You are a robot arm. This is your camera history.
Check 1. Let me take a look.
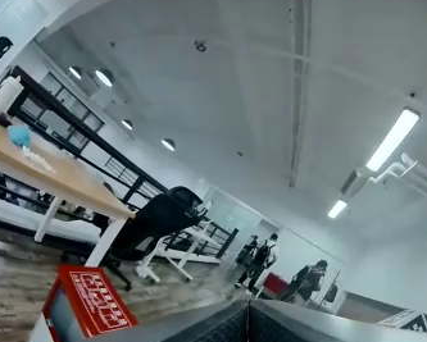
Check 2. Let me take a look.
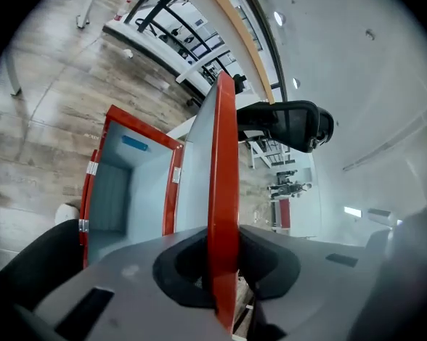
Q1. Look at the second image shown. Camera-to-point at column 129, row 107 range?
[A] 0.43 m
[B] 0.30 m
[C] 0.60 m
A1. C

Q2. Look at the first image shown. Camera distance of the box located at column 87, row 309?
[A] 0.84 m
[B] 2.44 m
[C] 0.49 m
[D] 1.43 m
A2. C

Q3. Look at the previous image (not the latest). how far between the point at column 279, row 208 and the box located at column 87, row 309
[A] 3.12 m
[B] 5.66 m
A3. B

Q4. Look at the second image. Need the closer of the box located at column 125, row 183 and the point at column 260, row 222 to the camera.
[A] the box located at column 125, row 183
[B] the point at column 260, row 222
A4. A

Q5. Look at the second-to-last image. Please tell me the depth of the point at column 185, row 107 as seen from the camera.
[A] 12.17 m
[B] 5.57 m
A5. B

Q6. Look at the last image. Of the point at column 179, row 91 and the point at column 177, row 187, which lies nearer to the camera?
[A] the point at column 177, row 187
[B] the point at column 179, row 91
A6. A

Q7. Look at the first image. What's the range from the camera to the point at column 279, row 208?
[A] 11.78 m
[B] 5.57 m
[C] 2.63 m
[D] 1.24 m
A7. B

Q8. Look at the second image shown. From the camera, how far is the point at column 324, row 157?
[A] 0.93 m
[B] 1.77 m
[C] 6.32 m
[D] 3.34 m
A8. D

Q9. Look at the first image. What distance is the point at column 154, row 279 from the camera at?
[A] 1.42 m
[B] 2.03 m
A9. B

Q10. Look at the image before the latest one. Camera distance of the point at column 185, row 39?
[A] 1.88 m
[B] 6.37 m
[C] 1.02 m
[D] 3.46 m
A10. D

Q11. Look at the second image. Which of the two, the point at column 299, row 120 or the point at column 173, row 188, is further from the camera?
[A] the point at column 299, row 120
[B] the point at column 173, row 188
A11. A

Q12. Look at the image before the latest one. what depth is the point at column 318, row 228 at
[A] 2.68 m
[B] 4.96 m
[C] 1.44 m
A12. B

